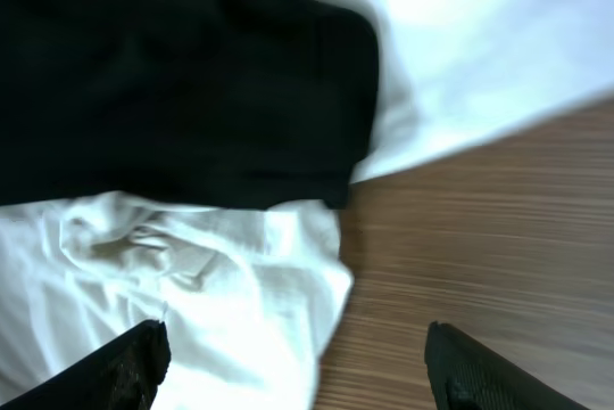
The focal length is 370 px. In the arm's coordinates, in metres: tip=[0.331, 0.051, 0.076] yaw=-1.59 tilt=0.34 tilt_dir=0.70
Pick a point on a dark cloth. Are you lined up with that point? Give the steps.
Dark cloth: at (195, 101)
Where the gripper would land: (338, 244)
Gap right in the image ≈ -0.075 m
Gap up in the image ≈ 0.069 m
Image right, in the arm's axes = (cos(yaw), sin(yaw)) = (cos(-1.59), sin(-1.59)) = (-0.019, -1.000)
Image up, in the arm's axes = (-sin(yaw), cos(yaw)) = (1.000, -0.019)
Move = gap right × image right + gap up × image up = -0.075 × (-0.019, -1.000) + 0.069 × (1.000, -0.019) = (0.070, 0.074) m
Target = tip + move = (0.331, 0.051) + (0.070, 0.074) = (0.401, 0.125) m
Length of the move = √(0.070² + 0.074²) = 0.102 m
Lined up (within 0.02 m)? 0.102 ≥ 0.02, so no
